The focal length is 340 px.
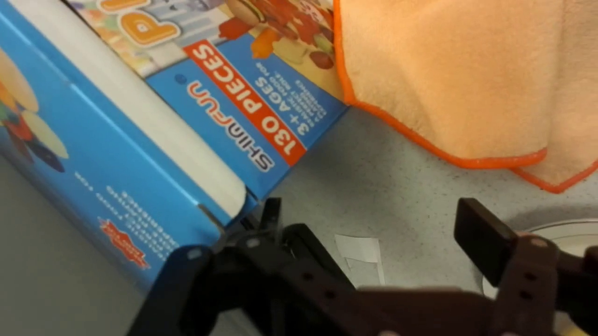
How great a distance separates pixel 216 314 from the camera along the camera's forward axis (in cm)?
11.5

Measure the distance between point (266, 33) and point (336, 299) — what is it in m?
0.144

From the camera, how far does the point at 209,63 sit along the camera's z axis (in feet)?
0.490

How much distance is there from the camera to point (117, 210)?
167 mm

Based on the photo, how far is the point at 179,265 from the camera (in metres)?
0.104

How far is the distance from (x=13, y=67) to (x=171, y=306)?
119mm

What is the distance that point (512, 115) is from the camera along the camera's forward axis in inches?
7.21

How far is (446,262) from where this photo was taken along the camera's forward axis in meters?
0.318

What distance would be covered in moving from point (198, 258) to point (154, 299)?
19 mm

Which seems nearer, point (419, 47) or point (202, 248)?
point (202, 248)

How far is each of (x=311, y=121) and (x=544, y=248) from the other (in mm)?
106

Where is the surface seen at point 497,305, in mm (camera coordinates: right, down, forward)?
(45, 31, 79)

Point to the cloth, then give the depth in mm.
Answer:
(448, 80), 191 mm

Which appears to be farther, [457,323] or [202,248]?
[202,248]

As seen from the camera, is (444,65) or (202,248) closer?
(202,248)

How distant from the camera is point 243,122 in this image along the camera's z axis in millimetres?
145

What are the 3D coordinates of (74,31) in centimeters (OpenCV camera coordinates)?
(-8.3, -5.0, 12.6)

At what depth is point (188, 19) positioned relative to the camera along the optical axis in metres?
0.154
